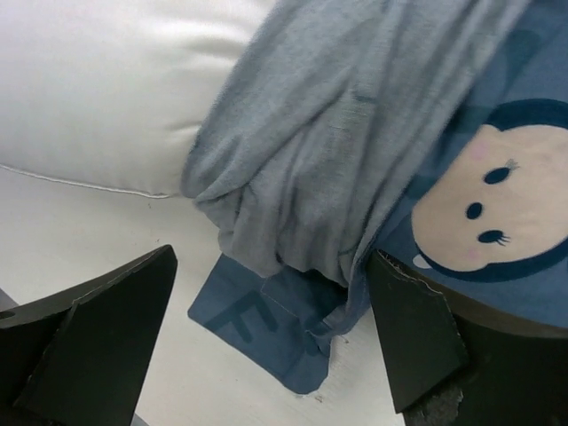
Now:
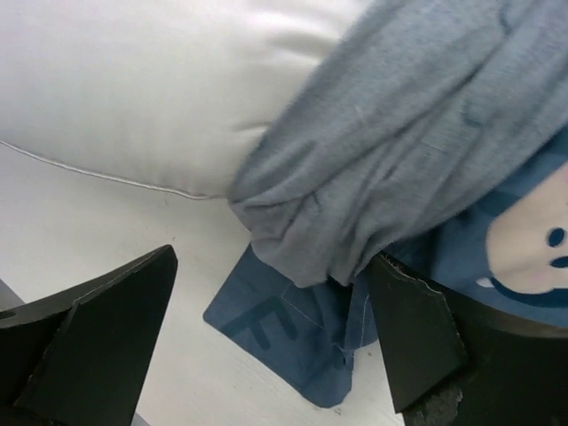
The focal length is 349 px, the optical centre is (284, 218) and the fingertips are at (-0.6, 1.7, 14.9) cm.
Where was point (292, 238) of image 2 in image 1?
[240, 229]
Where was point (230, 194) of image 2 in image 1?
[184, 192]
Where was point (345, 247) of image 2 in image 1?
[289, 234]
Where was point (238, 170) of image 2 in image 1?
[183, 168]
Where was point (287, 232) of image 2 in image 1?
[235, 224]
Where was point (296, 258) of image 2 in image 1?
[248, 248]
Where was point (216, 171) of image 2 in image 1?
[164, 170]
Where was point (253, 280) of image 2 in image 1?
[233, 275]
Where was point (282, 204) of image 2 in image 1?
[224, 197]
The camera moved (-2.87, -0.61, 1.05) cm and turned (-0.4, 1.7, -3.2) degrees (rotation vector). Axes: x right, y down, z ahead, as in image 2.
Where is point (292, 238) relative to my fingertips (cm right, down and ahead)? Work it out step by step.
Same point in image 1: (240, 229)
Lens distortion: small
Without the rotation = (240, 229) rotated by (0.4, -1.7, 3.2) degrees = (229, 224)
Disparity in x = 229 - 292 = -63 px
Pixels from centre = 229 - 284 = -55 px
Depth = (focal length · move right - pixels from centre · move ahead) / disparity = (349 · (-2.87) - (-55) · 1.05) / (-63) = (-1001.63 - (-57.75)) / (-63) = -943.88 / (-63) = 15.0 cm
Right of the camera = (x - centre x) · depth / focal length = (292 - 284) · 15.0 / 349 = 0.3 cm
Down from the camera = (y - centre y) · depth / focal length = (238 - 218) · 15.0 / 349 = 0.9 cm
From the fingertips = (right, down, depth) - fingertips = (0.3, 0.9, 15.0) - (-0.6, 1.7, 14.9) = (0.9, -0.8, 0.1) cm
Between the fingers? maybe
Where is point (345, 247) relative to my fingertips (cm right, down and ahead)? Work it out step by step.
Same point in image 1: (289, 234)
Lens distortion: small
Without the rotation = (289, 234) rotated by (0.4, -1.7, 3.2) degrees = (278, 232)
Disparity in x = 278 - 345 = -67 px
Pixels from centre = 278 - 284 = -6 px
Depth = (focal length · move right - pixels from centre · move ahead) / disparity = (349 · (-2.87) - (-6) · 1.05) / (-67) = (-1001.63 - (-6.3)) / (-67) = -995.33 / (-67) = 14.9 cm
Right of the camera = (x - centre x) · depth / focal length = (345 - 284) · 14.9 / 349 = 2.6 cm
Down from the camera = (y - centre y) · depth / focal length = (247 - 218) · 14.9 / 349 = 1.2 cm
From the fingertips = (right, down, depth) - fingertips = (2.6, 1.2, 14.9) - (-0.6, 1.7, 14.9) = (3.2, -0.5, 0.0) cm
Between the fingers? maybe
